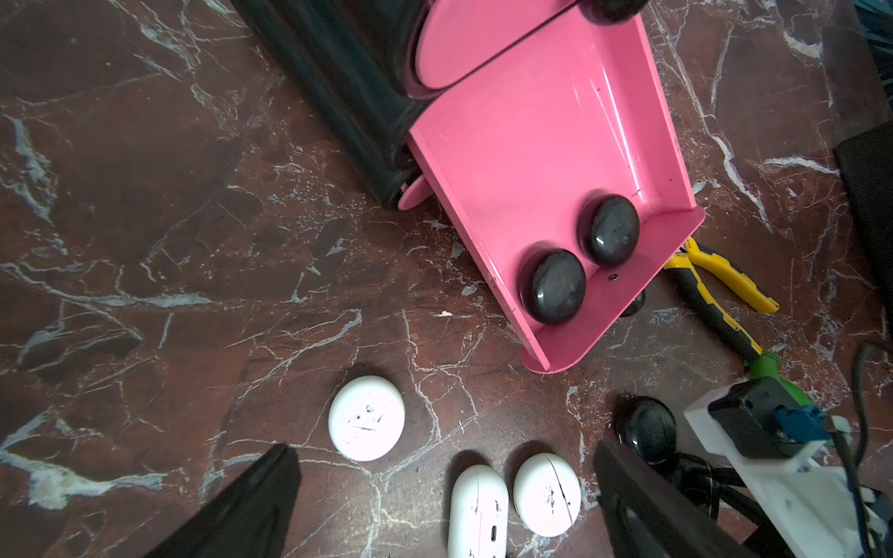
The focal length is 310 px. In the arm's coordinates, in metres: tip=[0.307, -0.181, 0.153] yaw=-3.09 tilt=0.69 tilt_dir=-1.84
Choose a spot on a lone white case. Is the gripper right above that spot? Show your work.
Lone white case: pixel (366, 417)
Spot straight below the gripper: (400, 390)
Offset right in the image ≈ -0.022 m
Offset up in the image ≈ -0.014 m
Image right, in the arm's axes = (cos(yaw), sin(yaw)) = (cos(-3.09), sin(-3.09)) = (-0.999, -0.052)
Image up, in the arm's axes = (-sin(yaw), cos(yaw)) = (0.052, -0.999)
Move = offset right · image right + offset up · image up = -0.022 · (-0.999, -0.052) + (-0.014) · (0.052, -0.999) = (0.021, 0.015) m
Goal = tip + move = (0.307, -0.181) + (0.021, 0.015) = (0.328, -0.166) m
Length of the move = √(0.021² + 0.015²) = 0.026 m
Lined up (within 0.02 m)? 0.026 ≥ 0.02, so no
